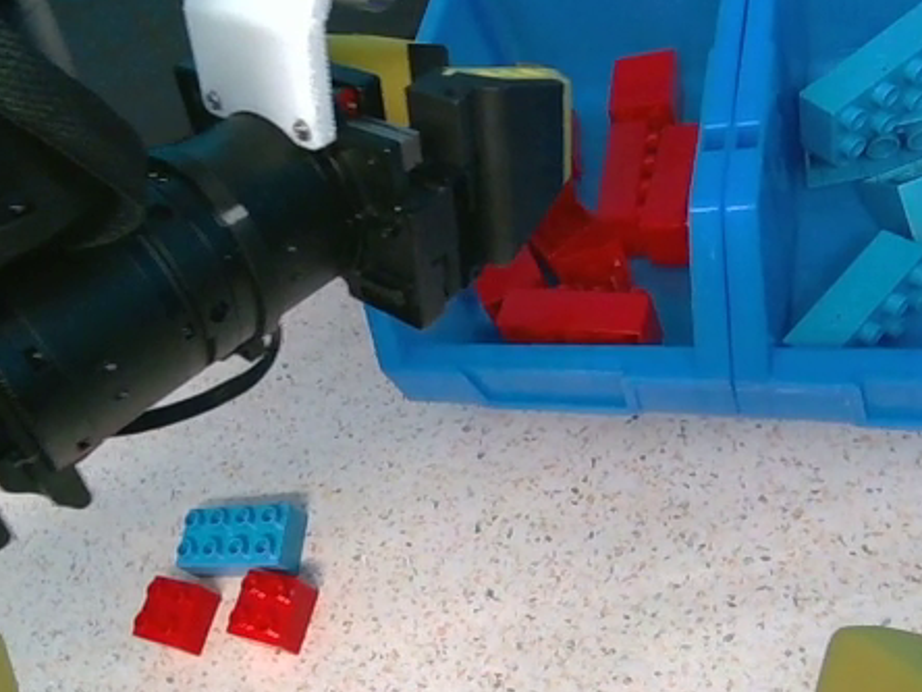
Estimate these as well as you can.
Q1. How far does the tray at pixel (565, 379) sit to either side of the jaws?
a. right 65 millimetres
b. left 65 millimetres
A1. a.

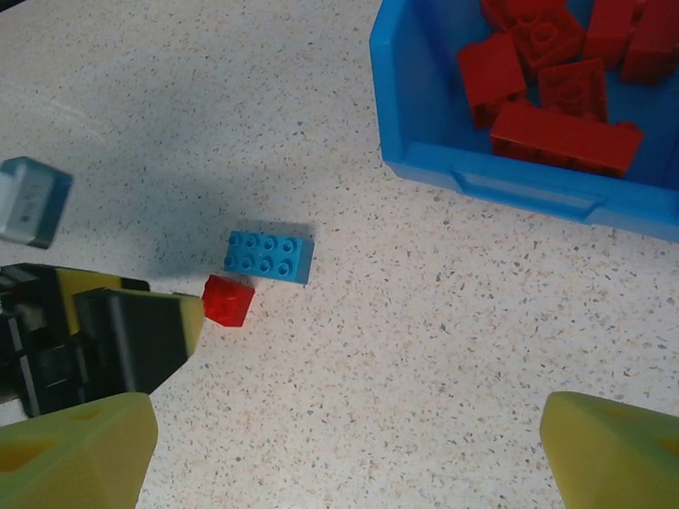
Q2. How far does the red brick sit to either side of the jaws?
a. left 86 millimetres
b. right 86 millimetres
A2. a.

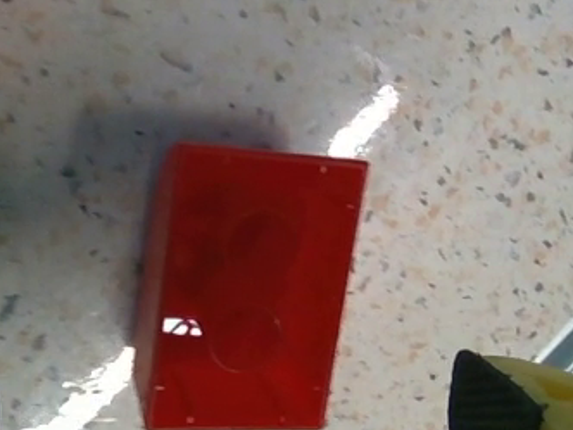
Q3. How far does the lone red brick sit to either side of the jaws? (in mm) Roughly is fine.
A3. Right 4 millimetres.

